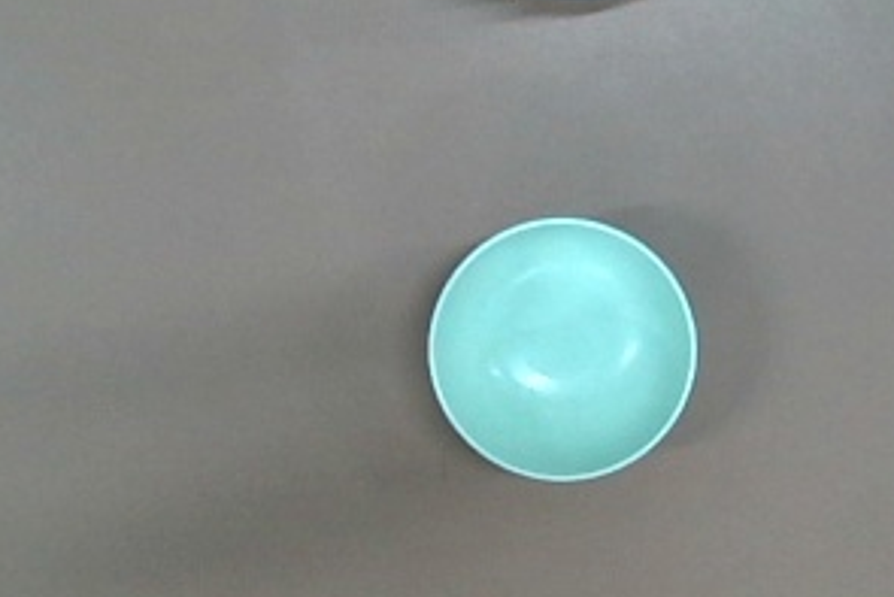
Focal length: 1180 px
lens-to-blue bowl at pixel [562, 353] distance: 62 cm.
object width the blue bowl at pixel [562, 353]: 14 cm.
